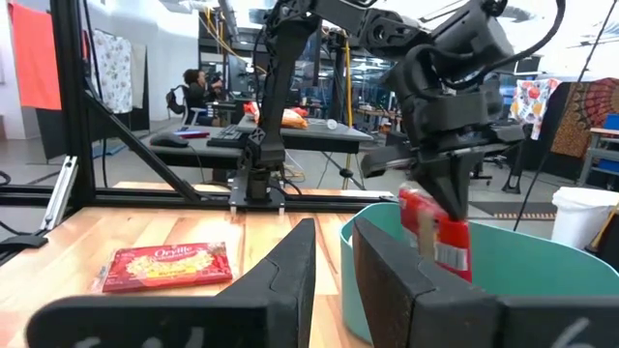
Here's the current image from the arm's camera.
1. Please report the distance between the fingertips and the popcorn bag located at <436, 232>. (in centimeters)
28.4 cm
